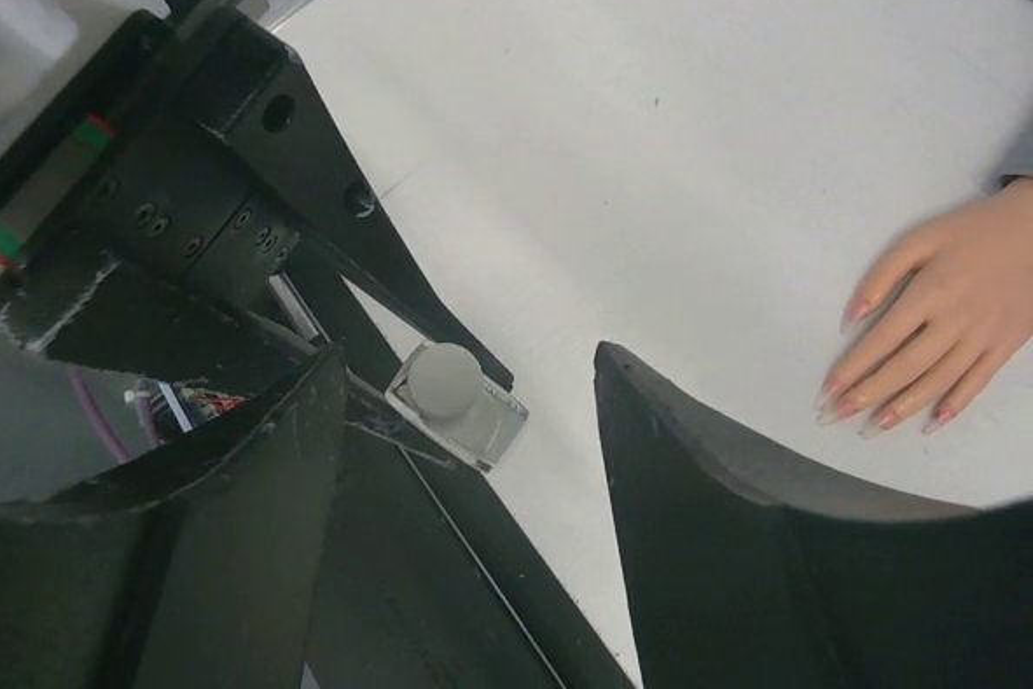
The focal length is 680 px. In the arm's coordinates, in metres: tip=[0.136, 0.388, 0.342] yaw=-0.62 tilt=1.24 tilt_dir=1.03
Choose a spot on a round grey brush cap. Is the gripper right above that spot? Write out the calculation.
Round grey brush cap: pixel (444, 375)
Where the gripper would land: (495, 383)
Offset right in the image ≈ -0.013 m
Offset up in the image ≈ 0.003 m
Image right, in the arm's axes = (cos(yaw), sin(yaw)) = (cos(-0.62), sin(-0.62)) = (0.814, -0.581)
Image up, in the arm's axes = (-sin(yaw), cos(yaw)) = (0.581, 0.814)
Move = offset right × image right + offset up × image up = -0.013 × (0.814, -0.581) + 0.003 × (0.581, 0.814) = (-0.009, 0.010) m
Goal = tip + move = (0.136, 0.388) + (-0.009, 0.010) = (0.127, 0.398) m
Distance to move = √((-0.009)² + 0.010²) = 0.013 m
Lined up (within 0.02 m)? 0.013 < 0.02, so yes
